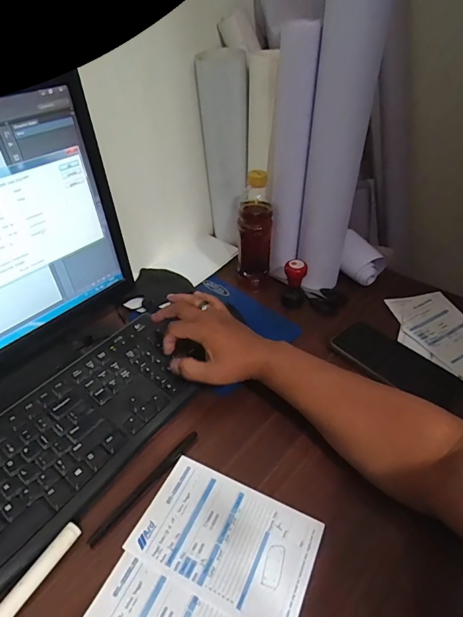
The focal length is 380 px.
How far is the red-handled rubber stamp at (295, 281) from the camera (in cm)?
60.5
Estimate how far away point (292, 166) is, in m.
0.56
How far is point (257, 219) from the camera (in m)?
0.60
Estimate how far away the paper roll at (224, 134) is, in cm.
66.3
